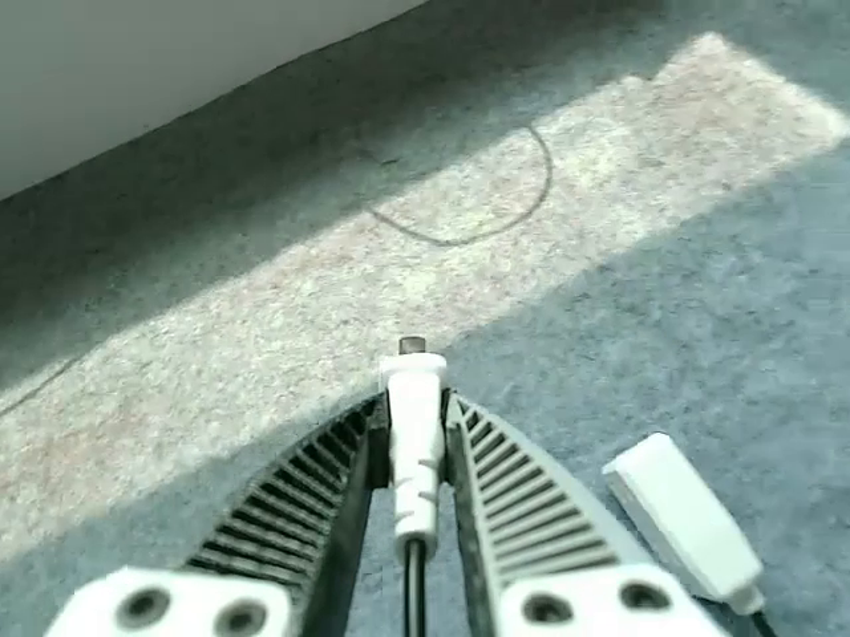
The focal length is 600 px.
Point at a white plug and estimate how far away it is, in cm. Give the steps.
Position in the image: (412, 374)
Endpoints: (391, 449), (444, 449)
Apparent size = 444 - 391 = 53 px
Actual size ≈ 1.1 cm
Distance = focal length × actual size / apparent size = 600 × 1.1 / 53 = 12.5 cm
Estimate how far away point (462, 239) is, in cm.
32.4
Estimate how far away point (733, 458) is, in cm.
23.9
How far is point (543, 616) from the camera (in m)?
0.075
